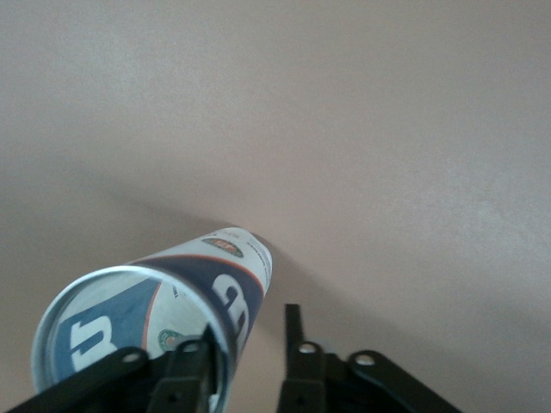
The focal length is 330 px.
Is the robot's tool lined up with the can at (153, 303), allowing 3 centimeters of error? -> no
